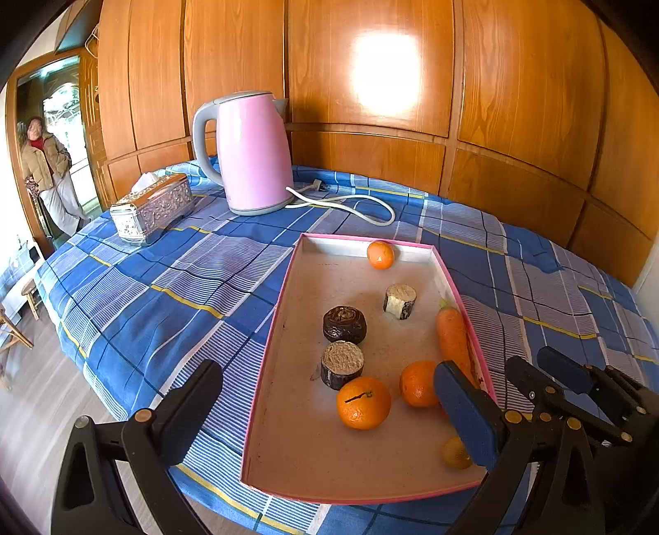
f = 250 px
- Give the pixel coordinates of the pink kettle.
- 251,157
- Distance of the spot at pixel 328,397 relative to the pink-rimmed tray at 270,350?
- 2.5 inches
